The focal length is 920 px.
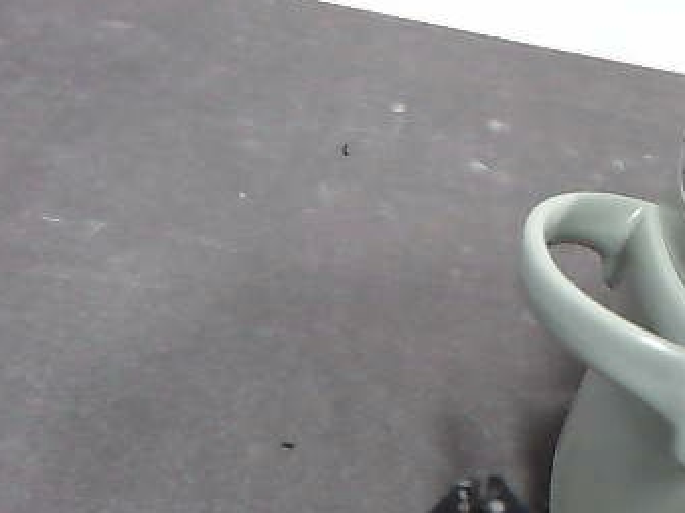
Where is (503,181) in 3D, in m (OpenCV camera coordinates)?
(0.088, -0.042, 0.504)

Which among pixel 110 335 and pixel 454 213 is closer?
pixel 110 335

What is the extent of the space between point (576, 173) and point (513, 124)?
2.71 inches

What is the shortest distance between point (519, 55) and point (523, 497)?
18.42 inches

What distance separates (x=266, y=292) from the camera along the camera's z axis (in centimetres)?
38.5

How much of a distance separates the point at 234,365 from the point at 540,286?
0.532 ft

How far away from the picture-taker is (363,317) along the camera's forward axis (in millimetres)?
377

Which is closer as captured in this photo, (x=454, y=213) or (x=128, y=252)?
(x=128, y=252)

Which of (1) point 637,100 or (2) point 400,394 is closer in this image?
(2) point 400,394

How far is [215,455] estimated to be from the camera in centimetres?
30.1

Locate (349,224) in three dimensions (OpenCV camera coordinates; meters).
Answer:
(0.004, -0.015, 0.442)

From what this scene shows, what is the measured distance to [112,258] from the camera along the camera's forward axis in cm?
39.1

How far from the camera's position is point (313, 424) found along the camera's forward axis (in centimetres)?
31.8

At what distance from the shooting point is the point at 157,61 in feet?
1.897

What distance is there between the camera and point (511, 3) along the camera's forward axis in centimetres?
75.6

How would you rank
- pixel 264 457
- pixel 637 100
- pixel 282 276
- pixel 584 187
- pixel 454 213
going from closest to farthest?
1. pixel 264 457
2. pixel 282 276
3. pixel 454 213
4. pixel 584 187
5. pixel 637 100

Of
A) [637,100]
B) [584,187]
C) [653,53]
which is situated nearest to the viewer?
[584,187]

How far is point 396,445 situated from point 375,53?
398mm

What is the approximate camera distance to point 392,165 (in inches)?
19.85

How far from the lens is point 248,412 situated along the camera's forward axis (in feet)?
1.049

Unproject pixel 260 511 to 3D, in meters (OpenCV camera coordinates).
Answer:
(-0.025, 0.078, 0.282)

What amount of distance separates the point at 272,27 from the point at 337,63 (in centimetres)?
6.8

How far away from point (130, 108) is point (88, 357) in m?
0.214
